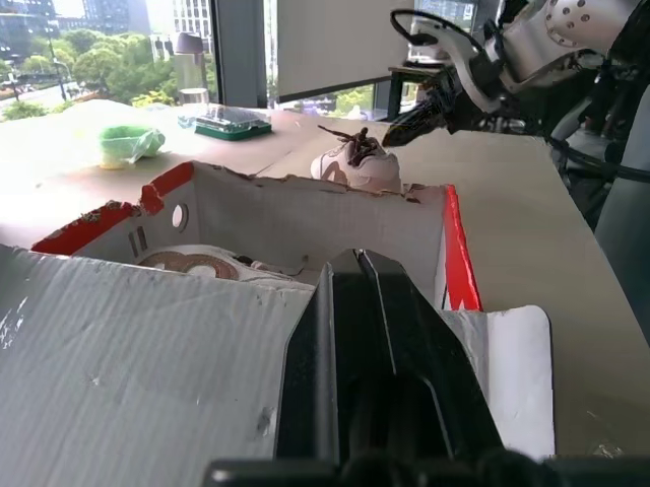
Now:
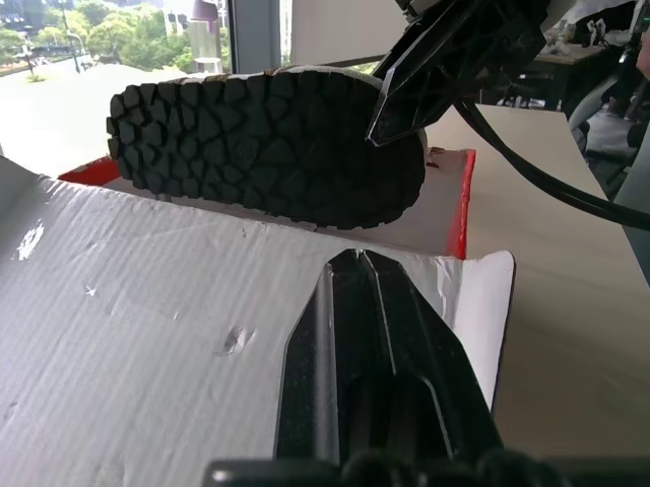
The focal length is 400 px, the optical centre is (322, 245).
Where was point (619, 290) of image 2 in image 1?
[600, 330]
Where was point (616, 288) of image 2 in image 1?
[598, 328]
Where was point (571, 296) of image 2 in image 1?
[554, 338]
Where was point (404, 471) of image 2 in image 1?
on the gripper
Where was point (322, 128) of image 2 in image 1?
moved
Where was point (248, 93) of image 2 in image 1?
moved
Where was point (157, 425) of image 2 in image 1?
out of view
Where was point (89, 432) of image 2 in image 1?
out of view
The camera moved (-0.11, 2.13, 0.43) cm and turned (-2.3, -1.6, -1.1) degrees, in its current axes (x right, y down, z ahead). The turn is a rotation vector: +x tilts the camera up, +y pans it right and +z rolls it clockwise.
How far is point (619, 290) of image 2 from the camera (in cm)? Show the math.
Match in image 1: (600, 330)
Lens distortion: too large to triangulate
Estimated depth ≈ 26.2 cm
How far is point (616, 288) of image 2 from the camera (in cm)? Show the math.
Match in image 1: (598, 328)
Lens distortion: too large to triangulate
Estimated depth ≈ 26.4 cm
